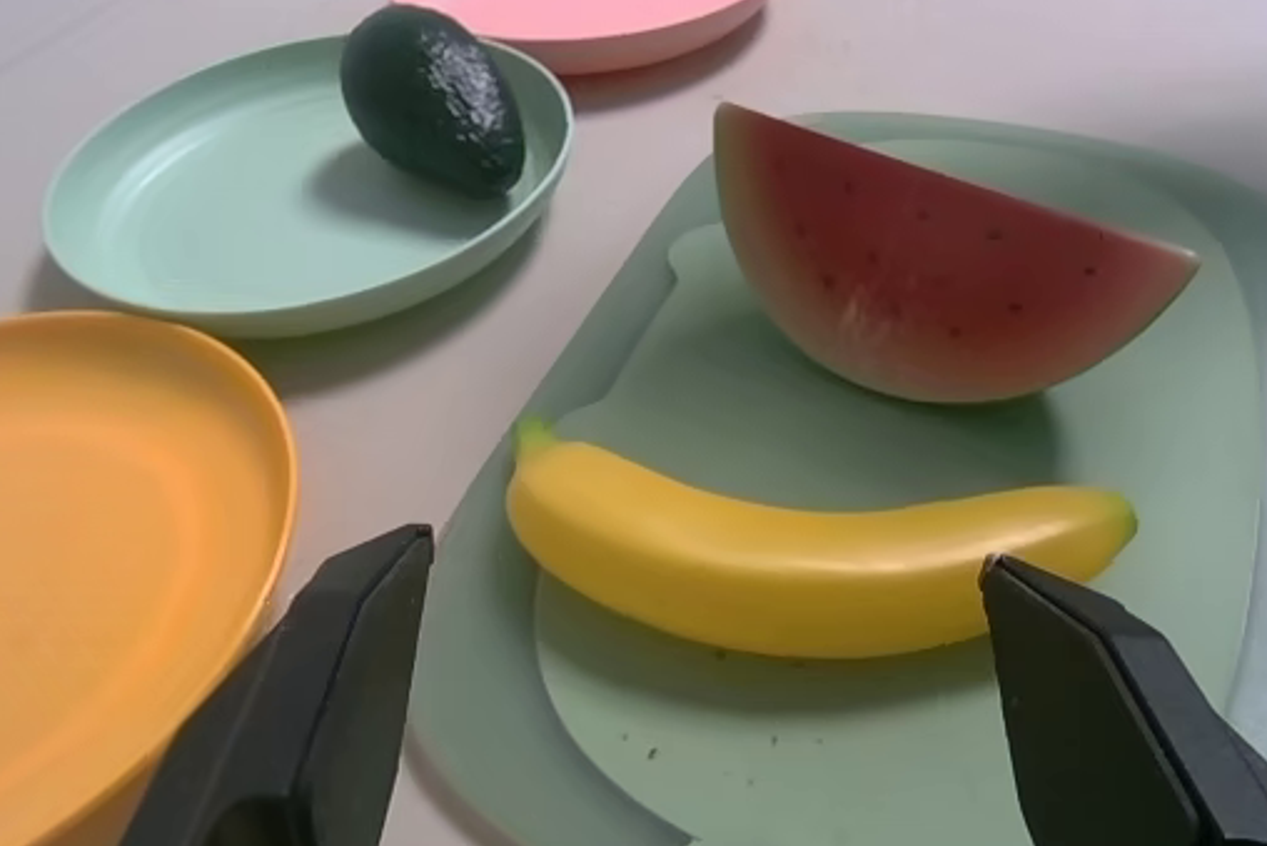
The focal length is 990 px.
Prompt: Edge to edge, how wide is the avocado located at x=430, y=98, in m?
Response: 0.054 m

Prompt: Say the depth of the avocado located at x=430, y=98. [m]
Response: 0.344 m

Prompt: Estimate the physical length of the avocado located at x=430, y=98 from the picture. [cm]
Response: 7.5 cm

